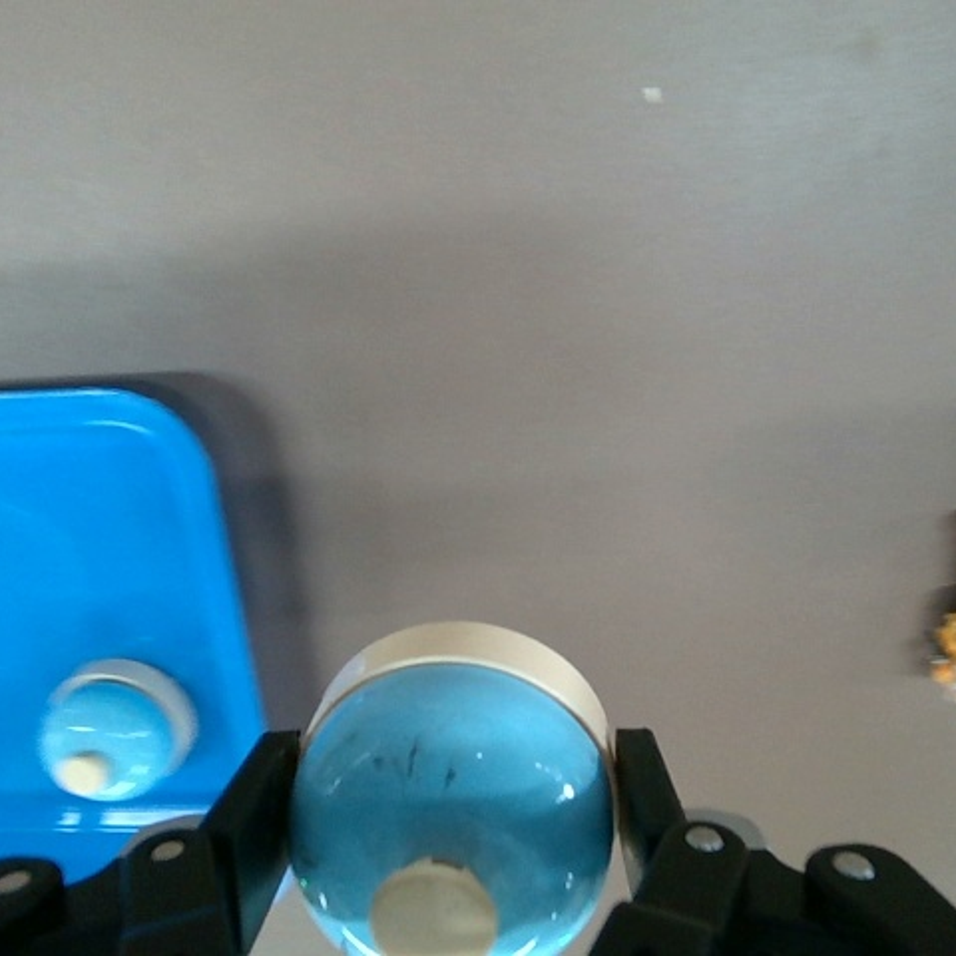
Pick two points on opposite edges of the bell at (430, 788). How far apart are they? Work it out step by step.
Physical span ≈ 5.6 cm
Opposite edges: (295, 788), (614, 788)
Apparent span = 614 - 295 = 319 px
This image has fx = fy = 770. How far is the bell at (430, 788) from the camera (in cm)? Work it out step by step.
Depth = focal length · physical span / apparent span = 770 · 5.6 / 319 = 13.5 cm
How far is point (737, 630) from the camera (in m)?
0.33
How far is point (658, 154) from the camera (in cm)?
27.1
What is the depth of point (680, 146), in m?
0.27
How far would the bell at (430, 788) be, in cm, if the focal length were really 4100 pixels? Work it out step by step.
Depth = focal length · physical span / apparent span = 4100 · 5.6 / 319 = 72.0 cm
